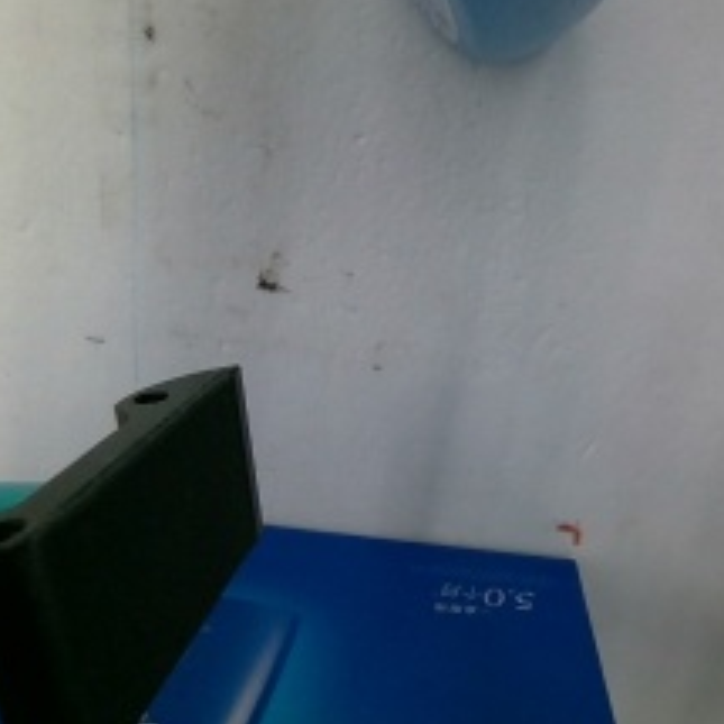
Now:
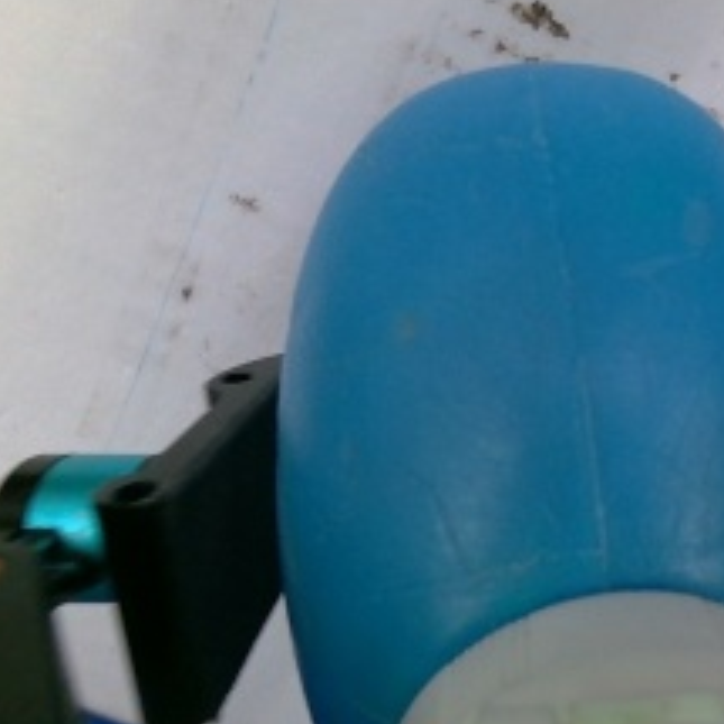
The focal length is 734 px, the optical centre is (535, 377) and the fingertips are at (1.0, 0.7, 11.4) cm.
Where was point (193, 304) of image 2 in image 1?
[160, 44]
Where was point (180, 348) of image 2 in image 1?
[164, 97]
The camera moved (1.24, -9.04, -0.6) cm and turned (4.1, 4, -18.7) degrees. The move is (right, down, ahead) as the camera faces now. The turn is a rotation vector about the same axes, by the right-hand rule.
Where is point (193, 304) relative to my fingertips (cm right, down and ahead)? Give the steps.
In image 1: (160, 44)
Lens distortion: small
With the camera's turn undone = (160, 44) rotated by (-4.1, -4, 18.7) degrees = (229, -14)
Disparity in y = -14 - 304 = -318 px
Pixels from centre = -14 - 377 = -391 px
Depth = (focal length * move down - pixels from centre * move ahead) / disparity = (734 * (-9.04) - (-391) * (-0.6)) / (-318) = (-6635.36 - 234.6) / (-318) = -6869.96 / (-318) = 21.6 cm
Right of the camera = (x - centre x) * depth / focal length = (193 - 535) * 21.6 / 734 = -10.1 cm
Down from the camera = (y - centre y) * depth / focal length = (304 - 377) * 21.6 / 734 = -2.1 cm
Offset = (right, down, depth) - fingertips = (-10.1, -2.1, 21.6) - (1.0, 0.7, 11.4) = (-11.1, -2.8, 10.2) cm
Is that point where the fingertips would close? no
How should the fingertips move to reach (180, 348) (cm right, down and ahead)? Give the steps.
In image 1: (164, 97)
Lens distortion: small
With the camera's turn undone = (164, 97) rotated by (-4.1, -4, 18.7) degrees = (214, 35)
Disparity in y = 35 - 348 = -313 px
Pixels from centre = 35 - 377 = -342 px
Depth = (focal length * move down - pixels from centre * move ahead) / disparity = (734 * (-9.04) - (-342) * (-0.6)) / (-313) = (-6635.36 - 205.2) / (-313) = -6840.56 / (-313) = 21.9 cm
Right of the camera = (x - centre x) * depth / focal length = (180 - 535) * 21.9 / 734 = -10.6 cm
Down from the camera = (y - centre y) * depth / focal length = (348 - 377) * 21.9 / 734 = -0.9 cm
Offset = (right, down, depth) - fingertips = (-10.6, -0.9, 21.9) - (1.0, 0.7, 11.4) = (-11.6, -1.6, 10.5) cm
Is that point where the fingertips would close? no
